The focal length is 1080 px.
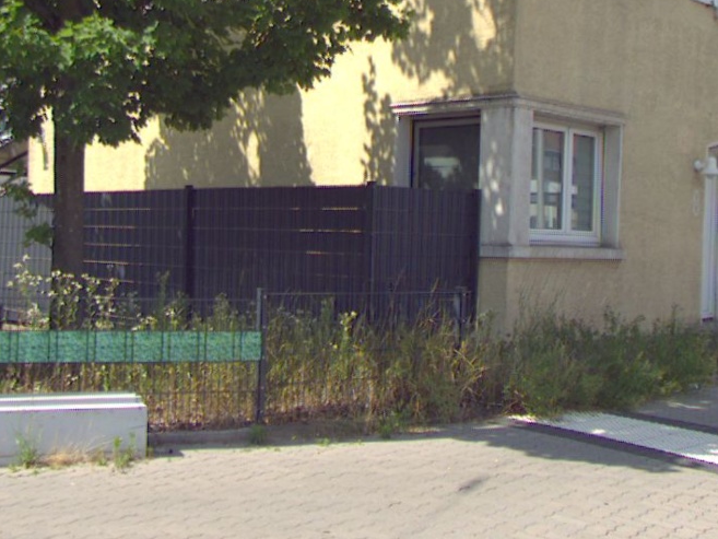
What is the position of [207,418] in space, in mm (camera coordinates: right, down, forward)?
(-1016, 953, 7166)

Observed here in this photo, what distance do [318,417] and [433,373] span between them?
3.08 feet

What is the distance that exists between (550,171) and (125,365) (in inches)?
224

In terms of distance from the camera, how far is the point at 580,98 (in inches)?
455

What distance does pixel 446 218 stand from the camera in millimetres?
10485

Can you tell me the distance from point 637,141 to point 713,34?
2.21m

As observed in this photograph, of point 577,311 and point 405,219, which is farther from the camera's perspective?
point 577,311

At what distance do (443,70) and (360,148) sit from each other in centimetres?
132

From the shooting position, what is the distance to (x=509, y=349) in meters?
10.6

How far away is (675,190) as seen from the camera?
13228mm

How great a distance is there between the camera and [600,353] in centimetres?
927

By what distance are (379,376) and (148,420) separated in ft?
6.02

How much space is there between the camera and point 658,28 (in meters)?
12.8

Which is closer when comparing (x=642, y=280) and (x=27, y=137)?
(x=27, y=137)

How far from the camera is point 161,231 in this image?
464 inches

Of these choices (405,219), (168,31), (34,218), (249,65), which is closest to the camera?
(168,31)

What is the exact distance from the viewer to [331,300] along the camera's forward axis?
9101 mm

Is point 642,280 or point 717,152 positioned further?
point 717,152

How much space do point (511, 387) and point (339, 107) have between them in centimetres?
453

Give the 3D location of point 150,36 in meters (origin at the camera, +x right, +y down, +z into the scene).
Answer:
(-1.49, -1.60, 7.60)

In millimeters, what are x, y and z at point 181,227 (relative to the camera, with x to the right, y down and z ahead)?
(-1910, -436, 11540)

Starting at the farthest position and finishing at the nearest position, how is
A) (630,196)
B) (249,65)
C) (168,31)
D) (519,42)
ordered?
(630,196), (519,42), (249,65), (168,31)

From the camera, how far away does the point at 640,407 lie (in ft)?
30.6
